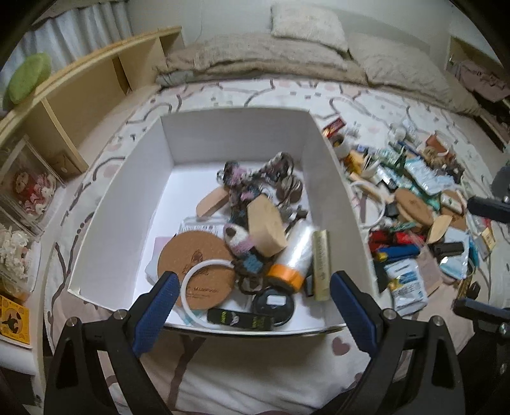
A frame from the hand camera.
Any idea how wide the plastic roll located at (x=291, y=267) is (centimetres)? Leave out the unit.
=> 3.6
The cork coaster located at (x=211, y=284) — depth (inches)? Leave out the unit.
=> 8.3
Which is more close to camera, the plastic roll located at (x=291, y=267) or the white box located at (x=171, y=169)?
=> plastic roll
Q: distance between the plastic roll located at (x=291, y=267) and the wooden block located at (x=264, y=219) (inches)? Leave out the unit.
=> 2.4
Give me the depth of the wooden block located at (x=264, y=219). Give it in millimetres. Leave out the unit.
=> 223
